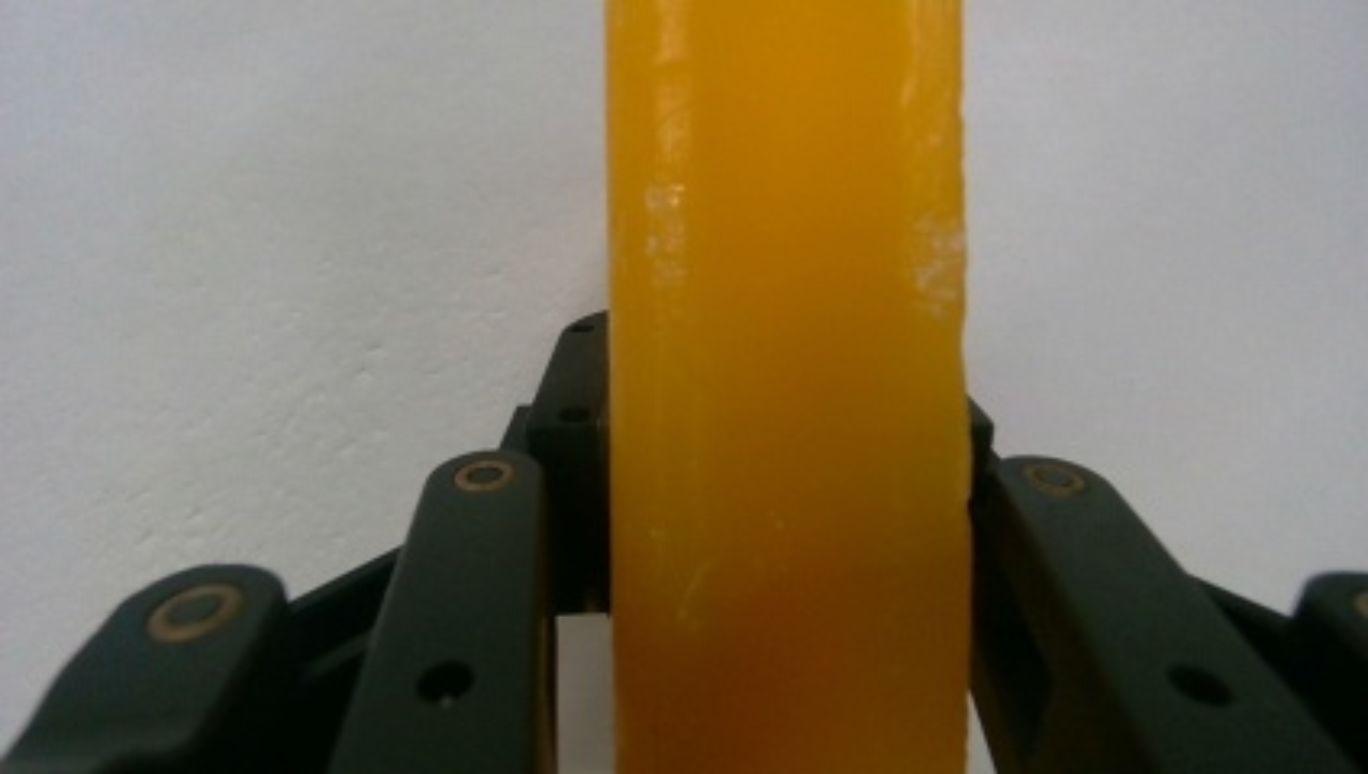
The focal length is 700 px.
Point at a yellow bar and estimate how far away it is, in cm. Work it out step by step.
Position in the image: (785, 198)
Edge pixels: (610, 388), (962, 385)
Size in the image = sqrt((962 - 610)**2 + (388 - 385)**2) = 352 px
Physical size ~ 3.6 cm
Depth = focal length * physical size / size in the image = 700 * 3.6 / 352 = 7.2 cm
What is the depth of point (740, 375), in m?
0.07
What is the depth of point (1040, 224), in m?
0.12
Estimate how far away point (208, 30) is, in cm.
11.8
